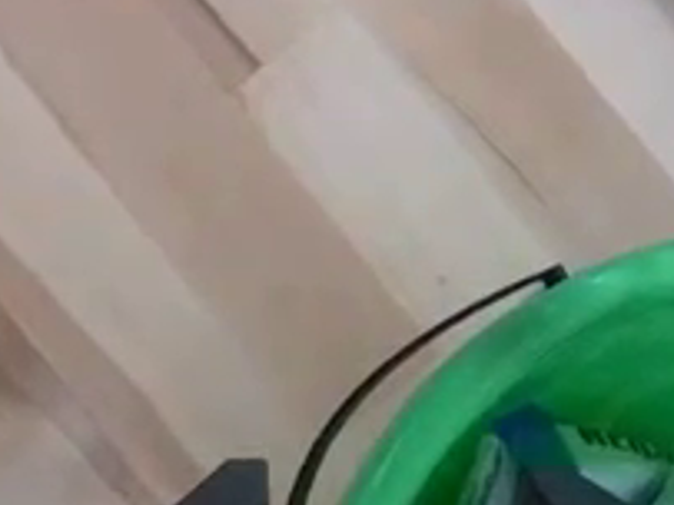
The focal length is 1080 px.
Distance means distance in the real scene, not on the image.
how far is it the spot at x=230, y=144 to the spot at x=386, y=174
Answer:
4.6 cm
From where this photo was taken, how far away is the spot at x=559, y=151?
Answer:
32.3 cm
So how far away from us is the spot at x=253, y=127 in this picture?
Answer:
31.7 cm
50 cm: is the spot at x=532, y=240 farther than that from the camera? Yes or no?
Answer:
no
